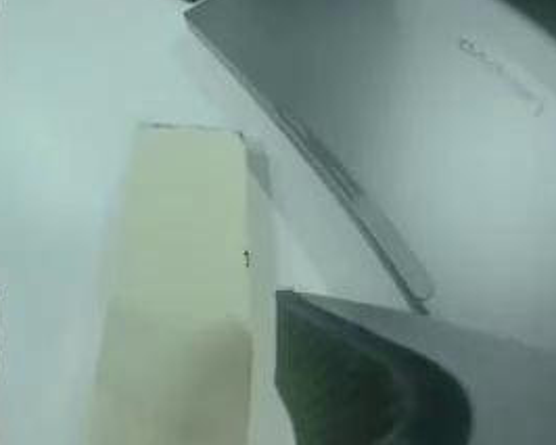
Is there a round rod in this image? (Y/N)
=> N
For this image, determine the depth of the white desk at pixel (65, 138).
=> 7.5 inches
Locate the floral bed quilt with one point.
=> not in frame
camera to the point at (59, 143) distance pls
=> 7.5 inches
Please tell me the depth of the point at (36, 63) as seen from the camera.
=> 8.9 inches
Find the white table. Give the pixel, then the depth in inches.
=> (51, 99), 8.1 inches
